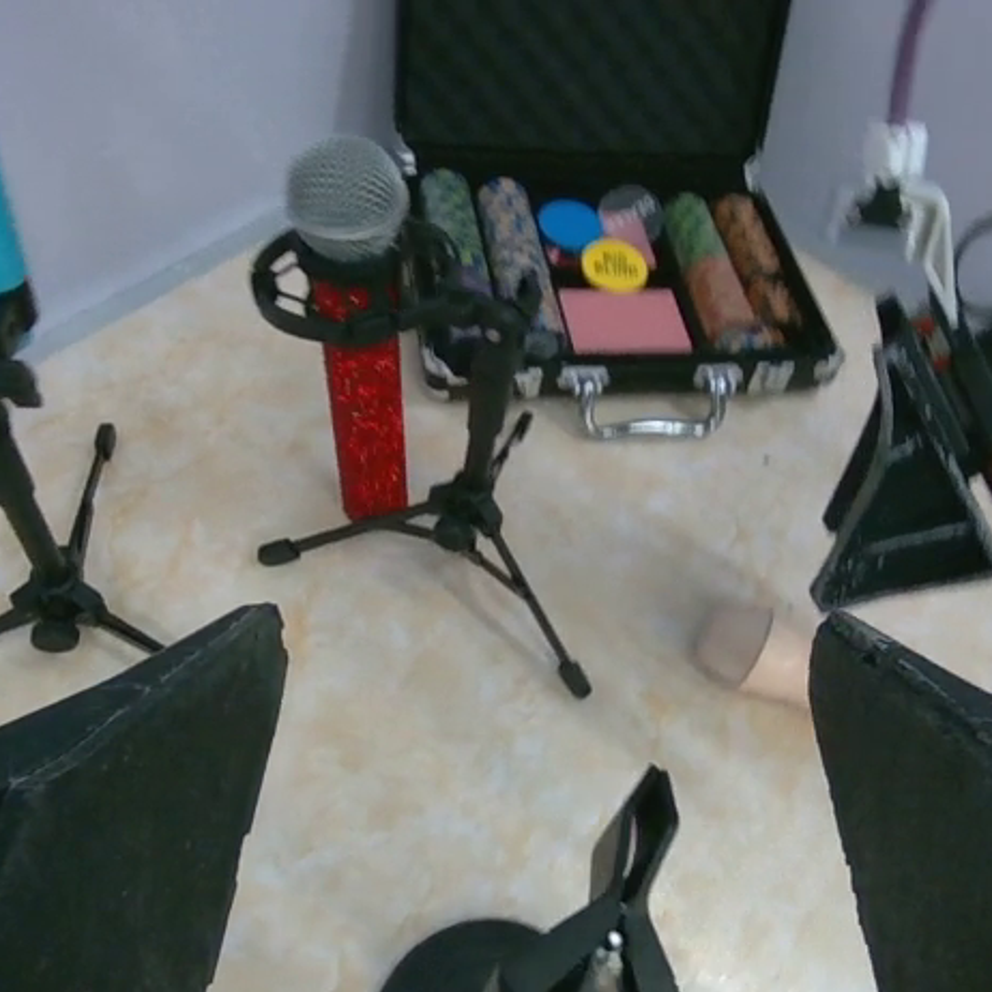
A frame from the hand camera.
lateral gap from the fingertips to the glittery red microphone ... Left: 8 cm.
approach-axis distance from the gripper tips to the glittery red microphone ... 27 cm.
